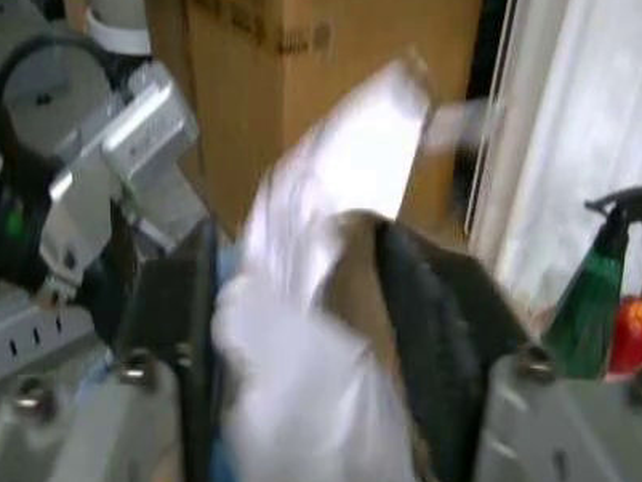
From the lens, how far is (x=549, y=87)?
0.658m

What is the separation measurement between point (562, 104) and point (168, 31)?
61.2 centimetres

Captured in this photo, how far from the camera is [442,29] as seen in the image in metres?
0.748

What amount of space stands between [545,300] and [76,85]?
1.142 metres

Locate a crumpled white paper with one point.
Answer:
(321, 279)

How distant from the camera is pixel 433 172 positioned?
2.824ft

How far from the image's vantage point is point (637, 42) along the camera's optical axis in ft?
2.060

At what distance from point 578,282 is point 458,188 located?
28.8 cm

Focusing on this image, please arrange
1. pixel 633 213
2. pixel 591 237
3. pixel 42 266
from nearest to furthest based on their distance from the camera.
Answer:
pixel 42 266 → pixel 633 213 → pixel 591 237

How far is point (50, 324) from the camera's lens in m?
0.629

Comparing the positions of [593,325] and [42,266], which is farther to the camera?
[593,325]

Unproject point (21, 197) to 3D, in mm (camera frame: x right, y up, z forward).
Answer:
(-125, 14, 198)

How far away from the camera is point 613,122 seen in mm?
666

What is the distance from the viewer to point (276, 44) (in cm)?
62.0

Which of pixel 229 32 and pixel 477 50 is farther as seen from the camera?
pixel 477 50

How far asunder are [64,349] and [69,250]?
525 millimetres

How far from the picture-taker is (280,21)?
0.597 metres

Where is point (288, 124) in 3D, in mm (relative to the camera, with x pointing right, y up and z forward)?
(-43, 111, 655)
